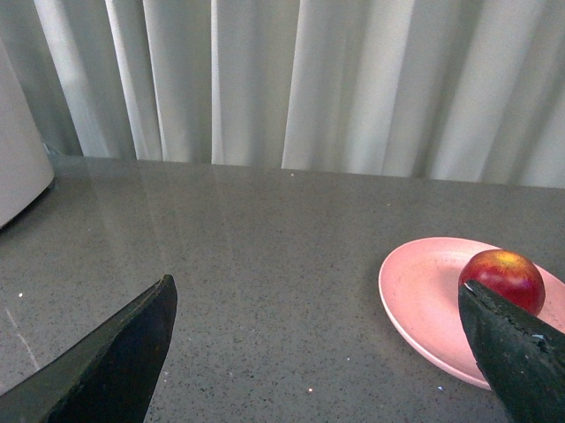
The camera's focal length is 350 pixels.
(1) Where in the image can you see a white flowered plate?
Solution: Not in this picture.
